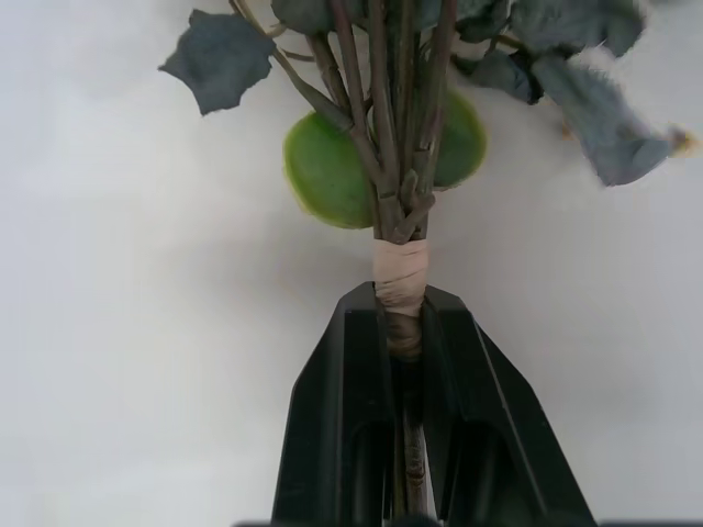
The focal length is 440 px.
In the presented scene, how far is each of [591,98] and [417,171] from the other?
50 mm

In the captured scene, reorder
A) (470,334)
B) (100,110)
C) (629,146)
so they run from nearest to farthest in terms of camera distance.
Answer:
(470,334) < (629,146) < (100,110)

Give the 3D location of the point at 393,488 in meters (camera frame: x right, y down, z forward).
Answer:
(0.007, 0.035, 0.068)

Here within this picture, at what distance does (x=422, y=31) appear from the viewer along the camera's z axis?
3.34 inches

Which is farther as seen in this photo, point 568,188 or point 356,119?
point 568,188

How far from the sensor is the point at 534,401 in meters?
0.065

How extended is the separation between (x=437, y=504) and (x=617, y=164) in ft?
0.283

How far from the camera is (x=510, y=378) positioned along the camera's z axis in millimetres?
67

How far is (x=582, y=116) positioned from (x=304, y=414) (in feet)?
0.297

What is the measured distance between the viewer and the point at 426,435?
0.256ft

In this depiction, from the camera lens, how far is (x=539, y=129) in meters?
0.120

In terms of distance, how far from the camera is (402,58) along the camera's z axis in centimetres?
8.3

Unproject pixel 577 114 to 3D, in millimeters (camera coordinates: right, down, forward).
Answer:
(53, -36, 100)

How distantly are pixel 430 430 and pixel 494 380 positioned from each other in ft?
0.053

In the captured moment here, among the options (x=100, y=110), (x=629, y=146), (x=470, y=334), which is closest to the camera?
(x=470, y=334)

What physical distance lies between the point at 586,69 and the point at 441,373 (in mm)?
82

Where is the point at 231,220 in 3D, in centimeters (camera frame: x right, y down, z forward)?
(-3.3, -1.3, 11.9)

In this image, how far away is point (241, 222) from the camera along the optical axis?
118 mm

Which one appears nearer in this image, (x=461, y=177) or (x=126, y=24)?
(x=461, y=177)

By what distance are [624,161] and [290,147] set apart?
0.078 meters

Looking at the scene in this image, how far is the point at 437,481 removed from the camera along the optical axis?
0.069 m

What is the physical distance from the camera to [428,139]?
0.085 m

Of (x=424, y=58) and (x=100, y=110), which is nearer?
(x=424, y=58)
